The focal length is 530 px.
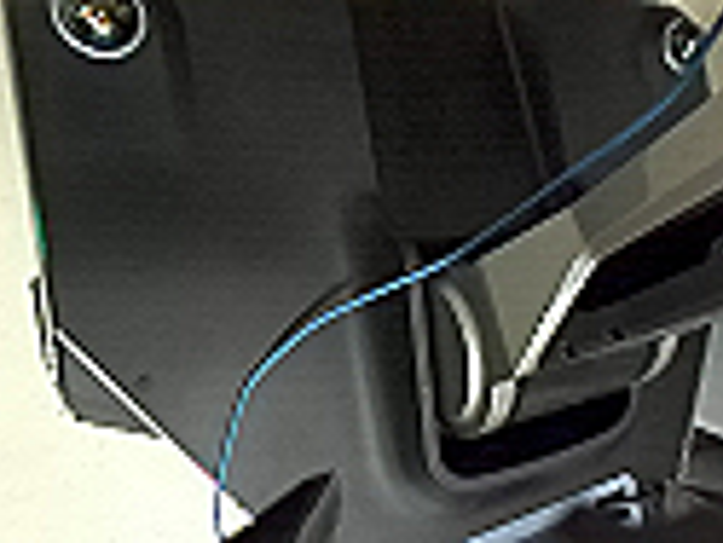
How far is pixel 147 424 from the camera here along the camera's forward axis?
357 mm

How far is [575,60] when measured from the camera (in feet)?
1.633

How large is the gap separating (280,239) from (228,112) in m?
0.098

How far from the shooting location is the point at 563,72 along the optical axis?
492 millimetres

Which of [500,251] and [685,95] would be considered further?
[685,95]

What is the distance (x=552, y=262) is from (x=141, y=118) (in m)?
0.286

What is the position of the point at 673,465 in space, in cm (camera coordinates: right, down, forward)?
(30.7, 19.1, 48.9)

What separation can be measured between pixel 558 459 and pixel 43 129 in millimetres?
430

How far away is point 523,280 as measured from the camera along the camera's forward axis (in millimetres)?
314

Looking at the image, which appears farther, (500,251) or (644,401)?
(644,401)

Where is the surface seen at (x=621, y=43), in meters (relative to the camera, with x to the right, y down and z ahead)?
(0.268, -0.236, 0.518)

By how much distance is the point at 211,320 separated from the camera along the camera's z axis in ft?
1.198

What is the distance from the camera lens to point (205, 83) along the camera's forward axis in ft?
1.254

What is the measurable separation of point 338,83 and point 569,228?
21.5 centimetres

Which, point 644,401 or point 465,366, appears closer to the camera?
point 465,366

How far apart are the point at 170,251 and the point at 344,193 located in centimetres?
12.7

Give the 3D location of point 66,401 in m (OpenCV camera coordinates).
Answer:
(-0.197, 0.088, 0.372)

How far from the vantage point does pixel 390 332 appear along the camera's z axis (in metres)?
0.374

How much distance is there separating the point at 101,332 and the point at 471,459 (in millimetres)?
272

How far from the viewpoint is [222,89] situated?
1.263ft

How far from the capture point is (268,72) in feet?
1.295

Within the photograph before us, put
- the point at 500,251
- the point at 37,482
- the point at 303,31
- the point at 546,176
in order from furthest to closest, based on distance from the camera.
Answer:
1. the point at 37,482
2. the point at 546,176
3. the point at 303,31
4. the point at 500,251

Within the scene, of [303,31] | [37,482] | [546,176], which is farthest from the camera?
[37,482]
